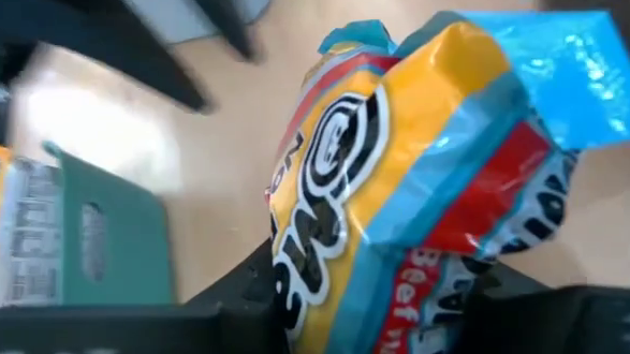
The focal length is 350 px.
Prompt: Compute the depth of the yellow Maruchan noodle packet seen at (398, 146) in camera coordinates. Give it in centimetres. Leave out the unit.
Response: 4.8

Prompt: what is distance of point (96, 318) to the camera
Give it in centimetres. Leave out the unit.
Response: 3.5

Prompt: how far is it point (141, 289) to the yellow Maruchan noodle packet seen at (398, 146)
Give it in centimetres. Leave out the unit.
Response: 20.5

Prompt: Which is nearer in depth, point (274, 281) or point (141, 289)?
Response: point (274, 281)

